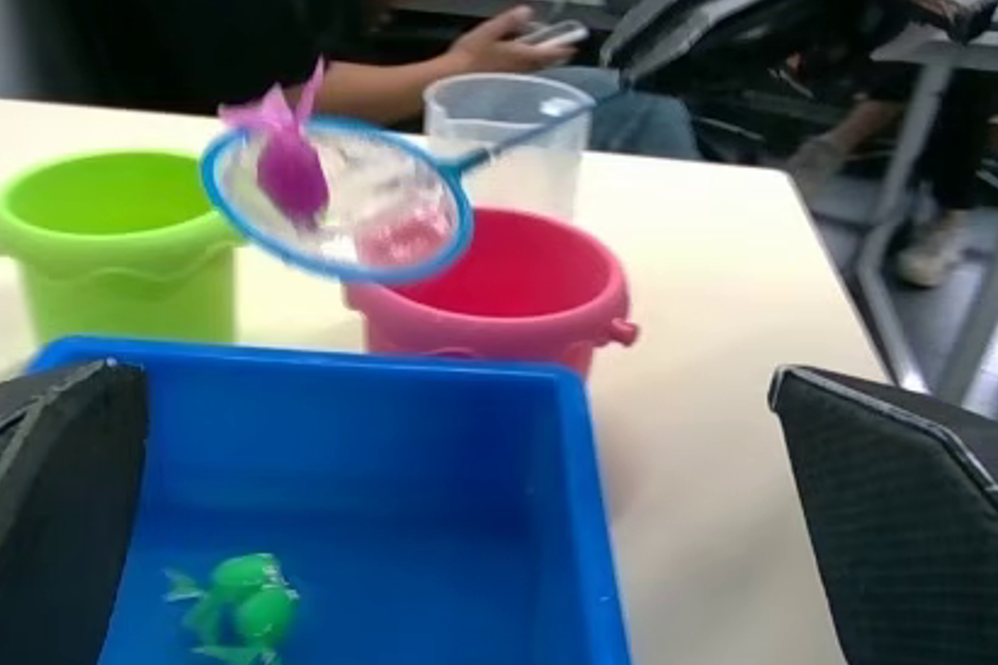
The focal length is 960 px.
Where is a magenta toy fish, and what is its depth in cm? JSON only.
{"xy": [295, 183], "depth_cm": 32.6}
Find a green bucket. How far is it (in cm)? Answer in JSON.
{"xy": [122, 246], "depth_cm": 37.0}
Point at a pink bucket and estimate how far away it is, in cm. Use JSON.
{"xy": [537, 292], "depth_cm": 38.9}
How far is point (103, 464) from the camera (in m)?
0.083
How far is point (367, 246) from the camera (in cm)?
33.1
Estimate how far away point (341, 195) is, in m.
0.342
